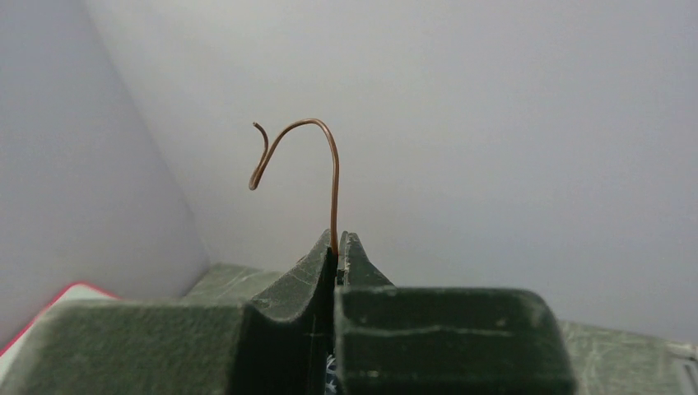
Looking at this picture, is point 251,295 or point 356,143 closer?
point 356,143

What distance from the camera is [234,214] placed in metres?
0.949

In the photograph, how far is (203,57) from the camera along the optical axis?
71.2 centimetres

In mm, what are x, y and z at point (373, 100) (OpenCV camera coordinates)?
(32, -168, 634)

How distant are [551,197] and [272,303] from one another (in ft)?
2.115

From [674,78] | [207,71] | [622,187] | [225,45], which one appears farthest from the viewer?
[207,71]

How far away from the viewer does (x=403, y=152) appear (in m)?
0.670

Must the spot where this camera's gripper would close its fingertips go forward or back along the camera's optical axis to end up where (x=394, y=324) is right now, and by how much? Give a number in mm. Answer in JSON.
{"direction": "back", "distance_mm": 117}

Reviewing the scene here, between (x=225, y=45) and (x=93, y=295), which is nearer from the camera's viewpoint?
(x=225, y=45)

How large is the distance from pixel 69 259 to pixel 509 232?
2.920ft

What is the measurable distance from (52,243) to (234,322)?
2.937 ft

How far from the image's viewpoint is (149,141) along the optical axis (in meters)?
0.889

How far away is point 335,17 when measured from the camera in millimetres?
574

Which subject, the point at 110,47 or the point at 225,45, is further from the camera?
the point at 110,47

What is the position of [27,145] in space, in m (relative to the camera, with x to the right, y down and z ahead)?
(-0.607, -0.094, 0.654)

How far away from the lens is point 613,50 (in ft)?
1.537

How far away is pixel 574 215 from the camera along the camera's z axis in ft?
2.018

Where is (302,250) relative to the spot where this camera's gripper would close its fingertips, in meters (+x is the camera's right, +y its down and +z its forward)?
(-0.131, 0.123, 0.778)

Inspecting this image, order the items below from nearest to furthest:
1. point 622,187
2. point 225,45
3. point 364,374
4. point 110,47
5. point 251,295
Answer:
point 364,374 → point 622,187 → point 225,45 → point 110,47 → point 251,295

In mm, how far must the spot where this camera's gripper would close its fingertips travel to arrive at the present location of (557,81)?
505

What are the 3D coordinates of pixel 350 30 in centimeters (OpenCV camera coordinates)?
(-0.8, -26.8, 57.8)

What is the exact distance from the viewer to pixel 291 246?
934mm

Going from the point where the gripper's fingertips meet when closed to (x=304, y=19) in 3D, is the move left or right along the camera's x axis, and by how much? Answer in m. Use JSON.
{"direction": "left", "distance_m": 0.078}

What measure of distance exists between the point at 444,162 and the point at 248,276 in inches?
25.99

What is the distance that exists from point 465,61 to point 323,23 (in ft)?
0.784

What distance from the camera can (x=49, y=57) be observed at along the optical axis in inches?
26.60

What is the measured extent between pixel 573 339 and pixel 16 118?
1130 millimetres
